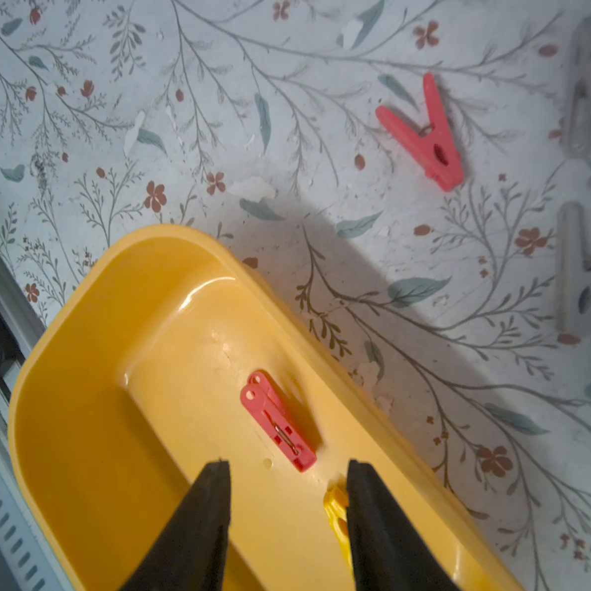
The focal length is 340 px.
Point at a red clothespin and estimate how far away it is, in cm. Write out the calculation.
Location: (278, 419)
Endpoints: (248, 379), (311, 466)
Size in the image = sqrt((311 - 248)^2 + (466 - 379)^2) = 107 px
Real size: about 5.8 cm
Depth = focal length * real size / size in the image = 340 * 5.8 / 107 = 18.4 cm
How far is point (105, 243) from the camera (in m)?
0.244
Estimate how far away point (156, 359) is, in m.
0.224
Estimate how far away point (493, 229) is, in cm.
17.0
